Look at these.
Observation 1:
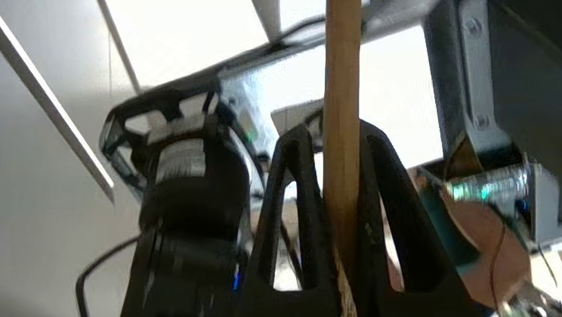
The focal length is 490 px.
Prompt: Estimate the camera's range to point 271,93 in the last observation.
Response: 16 inches

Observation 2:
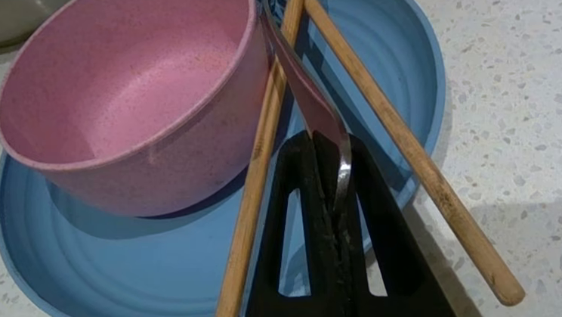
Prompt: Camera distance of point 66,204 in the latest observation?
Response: 9 inches

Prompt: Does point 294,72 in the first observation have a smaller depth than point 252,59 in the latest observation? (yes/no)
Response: No

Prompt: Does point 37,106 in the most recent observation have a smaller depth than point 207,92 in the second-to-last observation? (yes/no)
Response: Yes

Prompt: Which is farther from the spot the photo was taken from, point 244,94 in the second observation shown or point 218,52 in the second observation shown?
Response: Point 218,52 in the second observation shown

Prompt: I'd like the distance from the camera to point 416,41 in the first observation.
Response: 14 inches

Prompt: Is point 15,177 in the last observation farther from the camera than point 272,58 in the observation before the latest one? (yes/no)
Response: No

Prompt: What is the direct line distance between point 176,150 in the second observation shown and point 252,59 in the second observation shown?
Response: 2 inches

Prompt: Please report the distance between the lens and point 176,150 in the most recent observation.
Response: 7 inches

